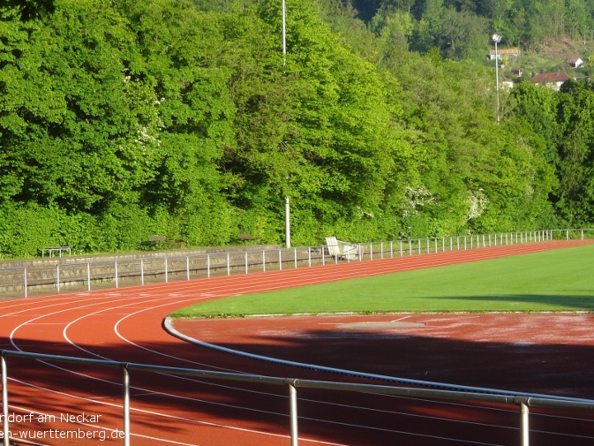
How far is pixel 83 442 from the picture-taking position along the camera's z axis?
983 cm

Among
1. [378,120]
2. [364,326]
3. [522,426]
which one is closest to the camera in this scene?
[522,426]

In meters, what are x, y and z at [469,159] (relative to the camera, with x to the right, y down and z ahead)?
(13.66, -5.05, 79.25)

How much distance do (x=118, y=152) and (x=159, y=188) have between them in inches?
186

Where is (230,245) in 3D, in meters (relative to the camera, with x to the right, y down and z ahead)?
(-3.50, 1.21, 52.41)

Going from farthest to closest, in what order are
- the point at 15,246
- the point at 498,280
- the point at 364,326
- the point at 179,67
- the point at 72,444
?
the point at 179,67 → the point at 15,246 → the point at 498,280 → the point at 364,326 → the point at 72,444

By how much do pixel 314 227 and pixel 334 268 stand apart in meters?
16.3

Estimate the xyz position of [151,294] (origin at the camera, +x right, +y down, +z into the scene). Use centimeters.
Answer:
(-448, 220, 3040)

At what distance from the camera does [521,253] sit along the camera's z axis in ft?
204

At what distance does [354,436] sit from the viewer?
31.7 feet

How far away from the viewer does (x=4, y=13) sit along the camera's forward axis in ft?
121

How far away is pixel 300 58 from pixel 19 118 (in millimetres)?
23304

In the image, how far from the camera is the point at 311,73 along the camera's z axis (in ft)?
192

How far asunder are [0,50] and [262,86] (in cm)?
1910

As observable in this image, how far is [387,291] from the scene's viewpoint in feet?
98.3

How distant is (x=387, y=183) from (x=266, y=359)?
5182 centimetres

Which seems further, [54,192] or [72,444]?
[54,192]

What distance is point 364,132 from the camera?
6023cm

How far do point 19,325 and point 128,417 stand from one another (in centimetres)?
1391

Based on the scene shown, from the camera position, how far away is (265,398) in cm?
1124

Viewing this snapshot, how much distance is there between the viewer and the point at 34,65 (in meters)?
39.3

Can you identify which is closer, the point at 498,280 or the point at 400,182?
the point at 498,280

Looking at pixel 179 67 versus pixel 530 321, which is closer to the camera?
pixel 530 321
